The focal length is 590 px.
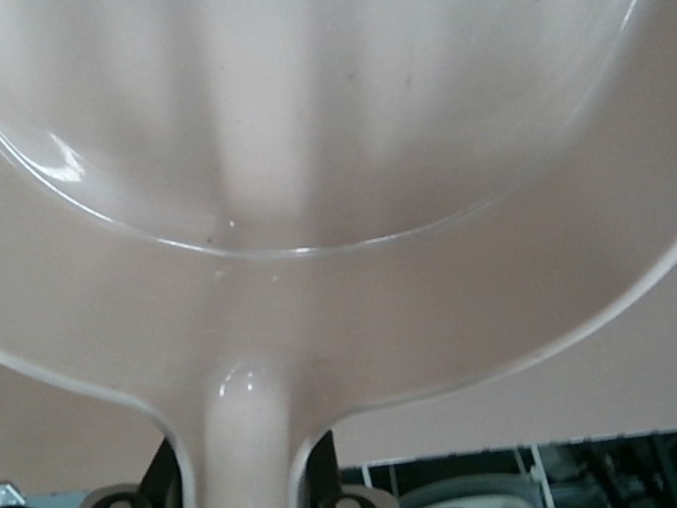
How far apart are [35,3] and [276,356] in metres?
0.11

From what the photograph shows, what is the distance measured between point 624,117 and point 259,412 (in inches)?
4.46

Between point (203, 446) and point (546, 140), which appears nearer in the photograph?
point (203, 446)

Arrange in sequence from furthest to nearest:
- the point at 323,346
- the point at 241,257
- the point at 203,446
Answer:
the point at 241,257, the point at 323,346, the point at 203,446

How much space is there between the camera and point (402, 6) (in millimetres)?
153

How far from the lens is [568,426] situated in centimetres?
65.5

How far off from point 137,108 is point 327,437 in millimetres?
103

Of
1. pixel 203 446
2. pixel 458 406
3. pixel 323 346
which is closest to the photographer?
pixel 203 446

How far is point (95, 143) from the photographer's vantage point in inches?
6.48

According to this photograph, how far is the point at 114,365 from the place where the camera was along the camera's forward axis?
0.443ft

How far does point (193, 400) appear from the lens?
0.14m

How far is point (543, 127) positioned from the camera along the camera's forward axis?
0.16 m

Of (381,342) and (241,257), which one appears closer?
(381,342)

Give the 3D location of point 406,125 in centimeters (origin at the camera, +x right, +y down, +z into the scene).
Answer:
(1.9, -3.6, 16.6)

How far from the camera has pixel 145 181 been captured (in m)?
0.17

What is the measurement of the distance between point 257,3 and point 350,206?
0.200ft

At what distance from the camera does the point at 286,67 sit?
0.16 m

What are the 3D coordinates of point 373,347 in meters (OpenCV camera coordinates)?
(0.009, 0.024, 0.150)

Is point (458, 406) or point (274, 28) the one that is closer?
point (274, 28)

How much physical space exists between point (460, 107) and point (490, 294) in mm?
52

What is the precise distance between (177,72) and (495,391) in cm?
51.4

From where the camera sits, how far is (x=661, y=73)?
14.3cm

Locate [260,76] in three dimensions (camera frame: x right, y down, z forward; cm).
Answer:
(-2.1, -4.8, 15.9)
